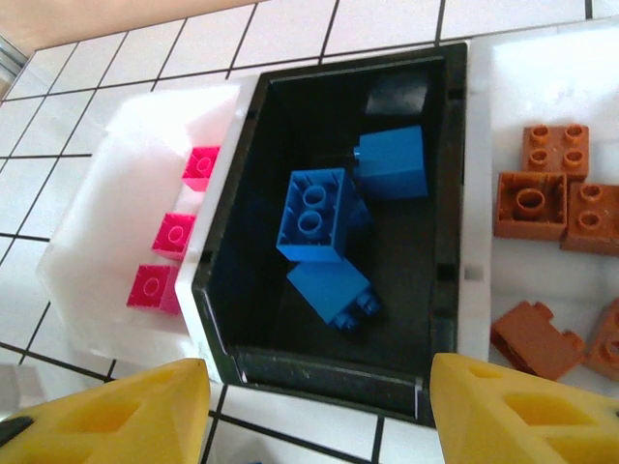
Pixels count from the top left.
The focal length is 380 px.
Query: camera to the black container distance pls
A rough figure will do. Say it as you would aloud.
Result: two hundred forty-three millimetres
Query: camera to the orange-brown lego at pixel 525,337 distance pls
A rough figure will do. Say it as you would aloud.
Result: one hundred sixty-six millimetres
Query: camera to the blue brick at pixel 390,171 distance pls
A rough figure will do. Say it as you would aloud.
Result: two hundred twenty-five millimetres
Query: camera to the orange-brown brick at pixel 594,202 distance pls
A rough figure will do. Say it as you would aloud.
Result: one hundred eighty-seven millimetres
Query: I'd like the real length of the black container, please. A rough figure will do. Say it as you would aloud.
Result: one hundred seventy-nine millimetres
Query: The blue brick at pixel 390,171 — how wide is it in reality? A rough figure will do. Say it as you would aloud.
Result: thirty-nine millimetres
